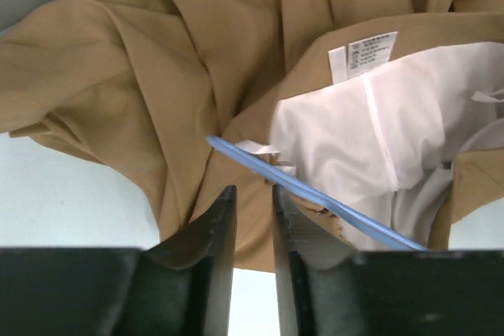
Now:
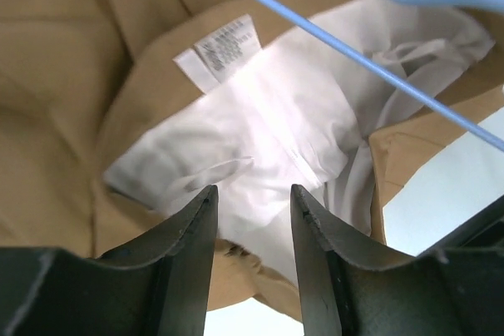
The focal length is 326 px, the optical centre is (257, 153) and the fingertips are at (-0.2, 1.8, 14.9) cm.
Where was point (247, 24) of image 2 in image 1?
[391, 38]
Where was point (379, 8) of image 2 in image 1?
[492, 55]
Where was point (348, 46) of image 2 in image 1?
[456, 79]
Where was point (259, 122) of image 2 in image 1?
[366, 120]
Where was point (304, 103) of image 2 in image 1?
[405, 116]
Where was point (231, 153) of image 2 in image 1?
[336, 139]
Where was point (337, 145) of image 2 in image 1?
[421, 159]
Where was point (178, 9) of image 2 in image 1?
[327, 16]
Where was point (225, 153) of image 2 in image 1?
[332, 137]
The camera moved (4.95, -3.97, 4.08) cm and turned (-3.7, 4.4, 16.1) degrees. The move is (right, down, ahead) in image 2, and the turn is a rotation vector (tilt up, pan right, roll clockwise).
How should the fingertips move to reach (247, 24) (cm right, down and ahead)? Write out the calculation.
Same point in image 1: (391, 38)
Lens distortion: small
Without the rotation = (391, 38) rotated by (3.7, -4.4, -16.1) degrees = (326, -13)
Parallax in x = 326 − 247 = 79 px
Pixels from centre = 326 − 257 = 69 px
Depth = (focal length × move right − pixels from centre × move ahead) ÷ parallax = (326 × 4.95 − 69 × 4.08) ÷ 79 = (1613.7 − 281.52) ÷ 79 = 1332.18 ÷ 79 = 16.9 cm
Right of the camera = (x − centre x) × depth ÷ focal length = (247 − 257) × 16.9 ÷ 326 = -0.5 cm
Down from the camera = (y − centre y) × depth ÷ focal length = (24 − 153) × 16.9 ÷ 326 = -6.7 cm
From the fingertips = (right, down, depth) − fingertips = (-0.5, -6.7, 16.9) − (-0.2, 1.8, 14.9) = (-0.3, -8.5, 2.0) cm
Between the fingers? no
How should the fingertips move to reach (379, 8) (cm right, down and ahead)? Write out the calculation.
Same point in image 1: (492, 55)
Lens distortion: small
Without the rotation = (492, 55) rotated by (3.7, -4.4, -16.1) degrees = (424, -20)
Parallax in x = 424 − 379 = 45 px
Pixels from centre = 424 − 257 = 167 px
Depth = (focal length × move right − pixels from centre × move ahead) ÷ parallax = (326 × 4.95 − 167 × 4.08) ÷ 45 = (1613.7 − 681.36) ÷ 45 = 932.34 ÷ 45 = 20.7 cm
Right of the camera ≈ 7.8 cm
Down from the camera ≈ -9.3 cm
From the fingertips = (right, down, depth) − fingertips = (7.8, -9.3, 20.7) − (-0.2, 1.8, 14.9) = (8.0, -11.1, 5.8) cm
Between the fingers? no
